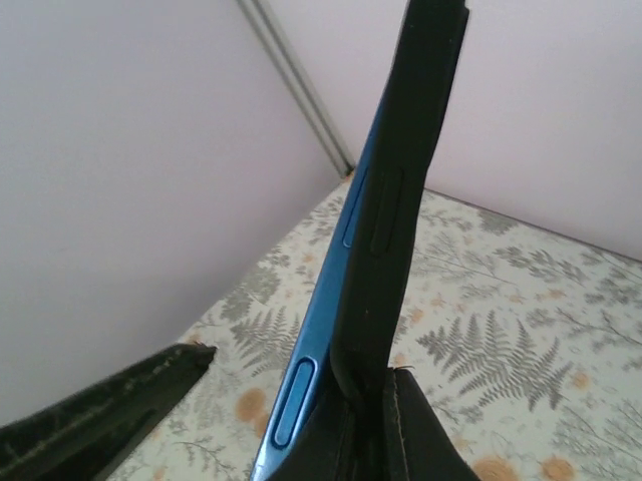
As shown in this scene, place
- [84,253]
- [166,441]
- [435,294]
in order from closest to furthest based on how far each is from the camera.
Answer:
[435,294], [166,441], [84,253]

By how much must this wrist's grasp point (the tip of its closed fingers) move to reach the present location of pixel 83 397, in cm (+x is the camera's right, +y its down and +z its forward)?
(-6.2, -0.1, 0.3)

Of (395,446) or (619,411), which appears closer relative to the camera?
(395,446)

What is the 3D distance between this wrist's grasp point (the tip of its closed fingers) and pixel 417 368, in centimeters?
38.0

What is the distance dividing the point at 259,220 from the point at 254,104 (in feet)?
0.632

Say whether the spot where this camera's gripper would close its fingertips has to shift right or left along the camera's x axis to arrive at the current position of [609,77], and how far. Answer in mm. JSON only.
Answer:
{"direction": "right", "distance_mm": 207}

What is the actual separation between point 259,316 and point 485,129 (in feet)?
1.278

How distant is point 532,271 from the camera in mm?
458

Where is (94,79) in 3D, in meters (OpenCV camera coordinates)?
(-0.279, -0.199, 0.562)

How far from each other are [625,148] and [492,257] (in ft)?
0.637

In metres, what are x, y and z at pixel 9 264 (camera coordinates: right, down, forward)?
(-0.392, 0.030, 0.583)

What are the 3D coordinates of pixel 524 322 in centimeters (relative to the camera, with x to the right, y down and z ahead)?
(20.9, 8.4, 42.4)

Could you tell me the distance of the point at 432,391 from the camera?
16.70 inches

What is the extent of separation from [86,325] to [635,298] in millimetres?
703

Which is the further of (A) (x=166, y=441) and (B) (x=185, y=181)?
(B) (x=185, y=181)

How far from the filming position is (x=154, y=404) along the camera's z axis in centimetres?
10.7

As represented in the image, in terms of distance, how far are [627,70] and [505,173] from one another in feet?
0.653

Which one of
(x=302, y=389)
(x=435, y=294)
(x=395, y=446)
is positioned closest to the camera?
(x=395, y=446)

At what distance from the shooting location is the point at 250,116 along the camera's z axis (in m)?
0.684

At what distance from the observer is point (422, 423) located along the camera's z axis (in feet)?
0.218

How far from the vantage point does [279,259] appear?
69.0 centimetres

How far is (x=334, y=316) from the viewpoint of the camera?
8.6cm

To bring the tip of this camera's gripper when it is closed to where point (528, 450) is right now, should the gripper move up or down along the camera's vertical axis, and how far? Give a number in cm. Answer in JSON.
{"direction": "down", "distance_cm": 14.4}

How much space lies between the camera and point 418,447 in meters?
0.060

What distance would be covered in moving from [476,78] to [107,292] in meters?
0.577

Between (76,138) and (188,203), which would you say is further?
(188,203)

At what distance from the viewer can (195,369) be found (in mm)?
108
